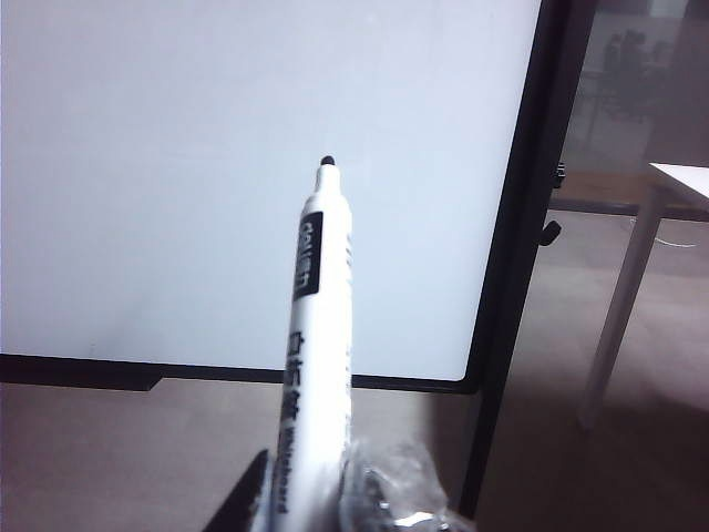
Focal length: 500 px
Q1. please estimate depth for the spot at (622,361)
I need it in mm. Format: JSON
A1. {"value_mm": 1628}

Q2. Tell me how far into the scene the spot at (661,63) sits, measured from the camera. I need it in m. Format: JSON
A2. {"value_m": 2.591}

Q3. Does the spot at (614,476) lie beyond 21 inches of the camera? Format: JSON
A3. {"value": true}

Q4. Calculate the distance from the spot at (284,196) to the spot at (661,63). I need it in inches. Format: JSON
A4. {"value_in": 112.5}

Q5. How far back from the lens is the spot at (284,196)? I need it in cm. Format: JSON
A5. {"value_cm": 43.8}

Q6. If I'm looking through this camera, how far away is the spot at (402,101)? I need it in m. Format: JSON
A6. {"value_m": 0.407}

